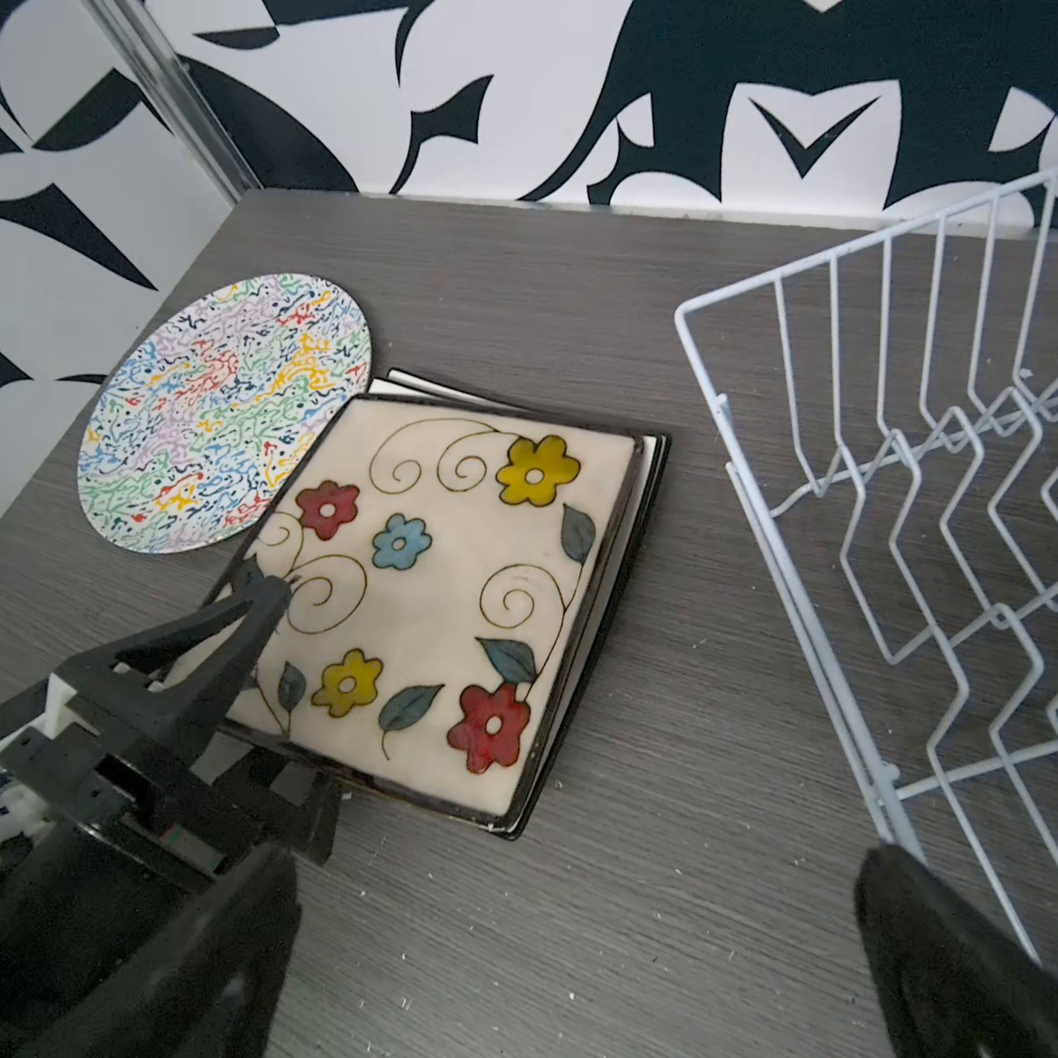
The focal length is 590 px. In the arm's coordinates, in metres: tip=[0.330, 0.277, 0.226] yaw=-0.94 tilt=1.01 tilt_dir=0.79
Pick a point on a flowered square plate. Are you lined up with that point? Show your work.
Flowered square plate: pixel (434, 534)
Where the gripper would land if lowered straight down: (688, 892)
Offset right in the picture ≈ -0.128 m
Offset up in the picture ≈ 0.171 m
Picture right, in the arm's axes = (cos(yaw), sin(yaw)) = (cos(-0.94), sin(-0.94)) = (0.590, -0.808)
Picture up, in the arm's axes = (-sin(yaw), cos(yaw)) = (0.808, 0.590)
Move = offset right × picture right + offset up × picture up = -0.128 × (0.590, -0.808) + 0.171 × (0.808, 0.590) = (0.063, 0.204) m
New position = tip + move = (0.330, 0.277) + (0.063, 0.204) = (0.393, 0.481) m
Length of the move = √(0.063² + 0.204²) = 0.214 m
Lined up (within 0.02 m)? 0.214 ≥ 0.02, so no
